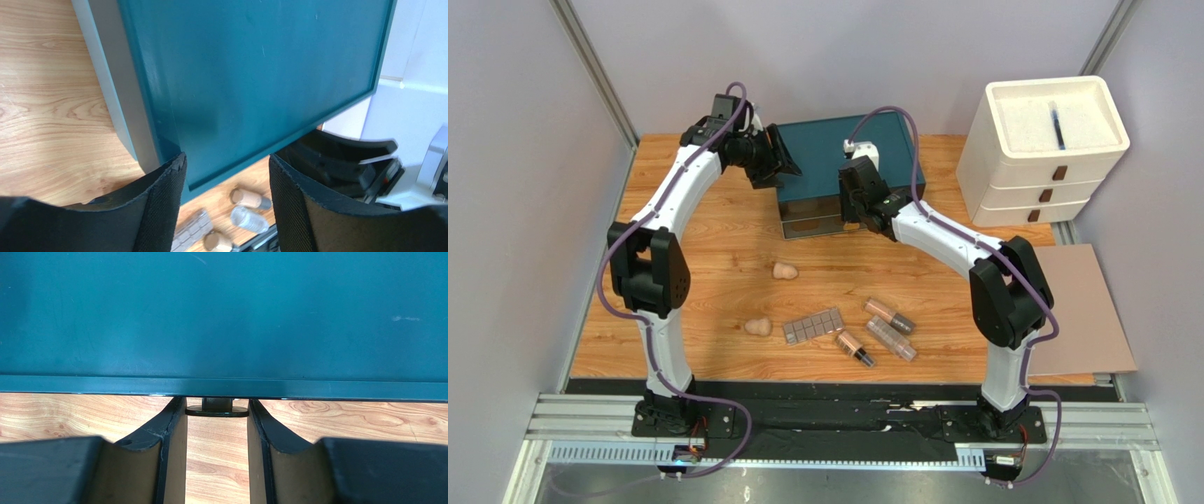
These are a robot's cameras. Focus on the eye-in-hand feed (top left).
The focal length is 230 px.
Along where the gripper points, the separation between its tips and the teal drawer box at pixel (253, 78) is 6.0 centimeters.
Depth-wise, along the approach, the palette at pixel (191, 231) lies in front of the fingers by 3.6 centimeters.
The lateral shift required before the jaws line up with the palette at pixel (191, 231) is 6.2 centimeters left.
